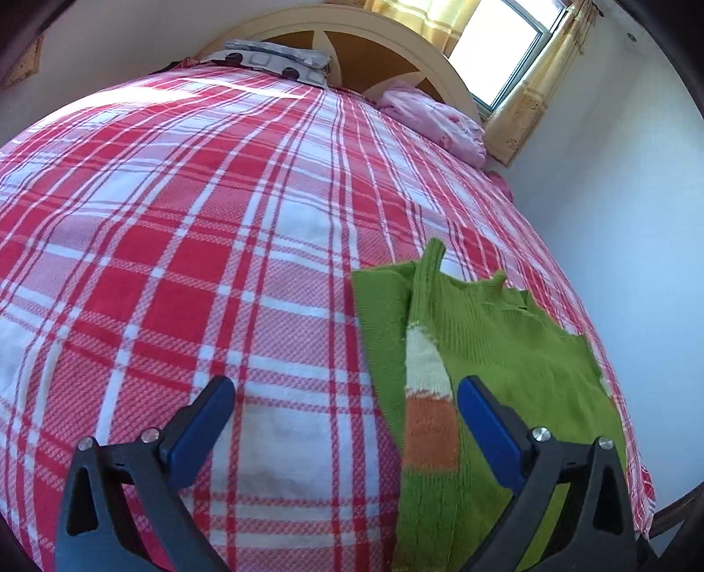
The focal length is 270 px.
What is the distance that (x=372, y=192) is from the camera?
291mm

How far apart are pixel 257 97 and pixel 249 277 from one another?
1.805 feet

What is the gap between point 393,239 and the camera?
0.24 metres

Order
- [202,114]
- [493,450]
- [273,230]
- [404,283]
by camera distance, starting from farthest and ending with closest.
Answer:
[202,114], [273,230], [404,283], [493,450]

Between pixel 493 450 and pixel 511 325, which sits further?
pixel 511 325

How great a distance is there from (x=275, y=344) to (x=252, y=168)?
0.18 meters

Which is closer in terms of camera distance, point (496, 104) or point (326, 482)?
point (326, 482)

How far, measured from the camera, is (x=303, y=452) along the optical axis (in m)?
0.10

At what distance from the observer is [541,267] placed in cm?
47.7

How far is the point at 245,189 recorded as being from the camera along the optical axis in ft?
0.65

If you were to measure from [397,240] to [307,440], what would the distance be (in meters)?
0.20

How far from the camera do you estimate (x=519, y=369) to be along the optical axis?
18.3 cm

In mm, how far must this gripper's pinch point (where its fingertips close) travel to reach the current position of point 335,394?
13

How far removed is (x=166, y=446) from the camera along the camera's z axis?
5.7cm

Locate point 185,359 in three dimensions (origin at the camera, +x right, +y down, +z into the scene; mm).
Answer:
(-73, 27, 106)

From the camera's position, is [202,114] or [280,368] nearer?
[280,368]

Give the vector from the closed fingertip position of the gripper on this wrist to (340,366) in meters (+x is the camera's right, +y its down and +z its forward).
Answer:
(-0.001, 0.000, 0.011)

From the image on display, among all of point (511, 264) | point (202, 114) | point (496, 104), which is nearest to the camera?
point (202, 114)

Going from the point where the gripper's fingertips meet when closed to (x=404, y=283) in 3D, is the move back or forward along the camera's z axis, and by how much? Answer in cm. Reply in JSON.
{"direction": "forward", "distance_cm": 2.8}

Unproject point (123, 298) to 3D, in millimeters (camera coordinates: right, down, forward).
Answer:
(-115, -2, 106)

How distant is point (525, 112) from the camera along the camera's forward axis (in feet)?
3.51

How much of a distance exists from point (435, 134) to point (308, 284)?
3.788 feet

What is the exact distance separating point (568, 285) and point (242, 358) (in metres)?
0.83

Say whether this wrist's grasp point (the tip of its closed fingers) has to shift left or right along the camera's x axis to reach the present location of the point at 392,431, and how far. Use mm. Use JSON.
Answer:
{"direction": "right", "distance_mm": 25}

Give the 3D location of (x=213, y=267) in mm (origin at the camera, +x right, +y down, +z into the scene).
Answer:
(-76, -20, 143)

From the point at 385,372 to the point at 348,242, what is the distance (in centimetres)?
11.3

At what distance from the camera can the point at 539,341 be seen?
9.27 inches
